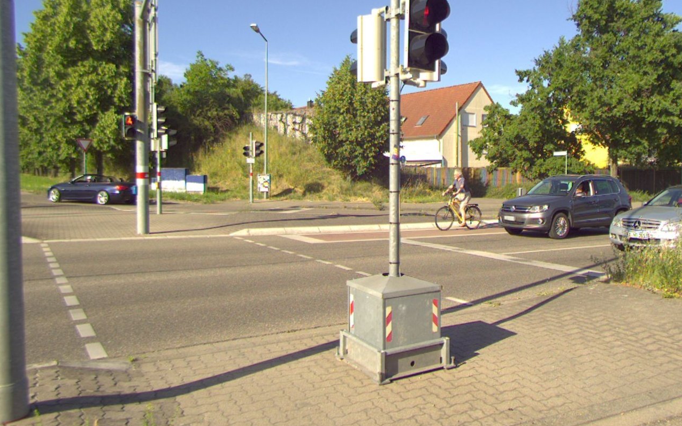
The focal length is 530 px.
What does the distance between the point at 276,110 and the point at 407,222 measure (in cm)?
2109

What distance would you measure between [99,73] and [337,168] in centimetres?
1477

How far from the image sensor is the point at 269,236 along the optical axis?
12998mm

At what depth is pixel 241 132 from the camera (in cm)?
3540

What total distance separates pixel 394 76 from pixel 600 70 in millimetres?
30012

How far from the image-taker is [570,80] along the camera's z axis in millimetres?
29748

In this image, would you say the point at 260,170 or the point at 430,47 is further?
the point at 260,170

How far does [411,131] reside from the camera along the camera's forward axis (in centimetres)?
5477

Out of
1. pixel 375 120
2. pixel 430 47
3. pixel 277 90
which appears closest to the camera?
pixel 430 47

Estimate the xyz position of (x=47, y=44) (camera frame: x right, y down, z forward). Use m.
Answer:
(-16.51, -9.22, 30.51)

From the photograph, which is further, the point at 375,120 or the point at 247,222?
the point at 375,120

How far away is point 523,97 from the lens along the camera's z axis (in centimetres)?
3151

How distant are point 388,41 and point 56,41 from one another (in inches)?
1275

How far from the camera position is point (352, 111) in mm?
28373

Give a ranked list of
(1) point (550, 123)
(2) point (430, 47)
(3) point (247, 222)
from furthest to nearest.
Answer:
(1) point (550, 123)
(3) point (247, 222)
(2) point (430, 47)

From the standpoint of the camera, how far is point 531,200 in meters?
13.4

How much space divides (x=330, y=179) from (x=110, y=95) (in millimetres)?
13729

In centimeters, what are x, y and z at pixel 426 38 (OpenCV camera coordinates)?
(63, -123, 376)

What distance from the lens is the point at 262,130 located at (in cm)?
3519

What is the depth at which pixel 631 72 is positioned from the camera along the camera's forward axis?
89.4 ft

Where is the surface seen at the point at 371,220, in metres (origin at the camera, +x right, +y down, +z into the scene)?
(0.95, 0.21, 16.21)

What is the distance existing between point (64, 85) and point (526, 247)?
28.9m

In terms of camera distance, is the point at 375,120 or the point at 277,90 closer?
the point at 375,120
